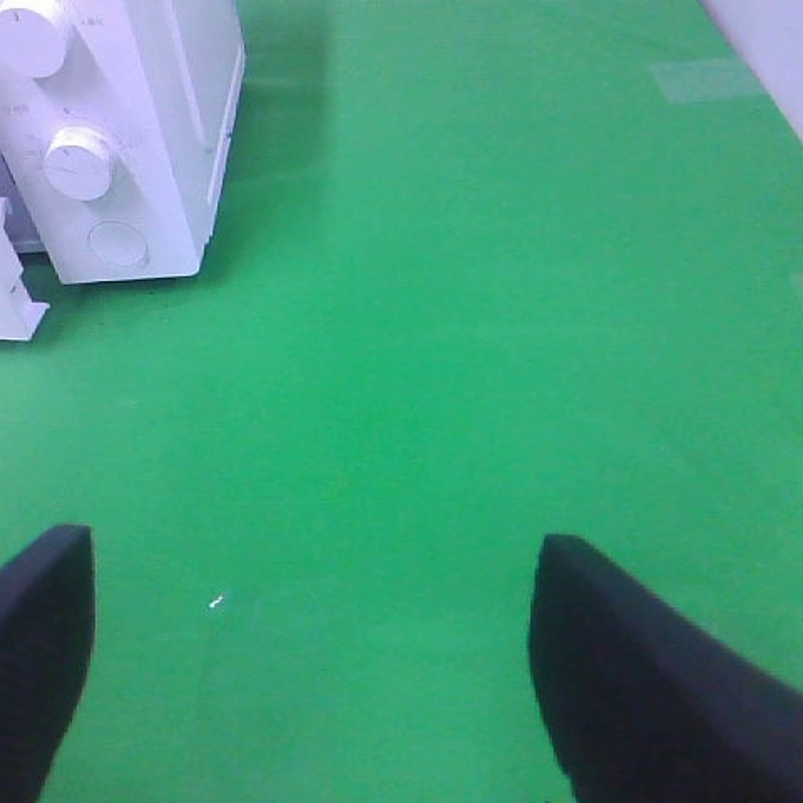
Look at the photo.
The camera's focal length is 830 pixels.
How much approach distance remains between the fingertips and the green cloth seen at (x=452, y=335)?
a) 72 centimeters b) 37 centimeters c) 19 centimeters d) 9 centimeters
-> b
Which way is the green cloth seen at (x=452, y=335) from the gripper, left or right?
a) left b) right
-> b
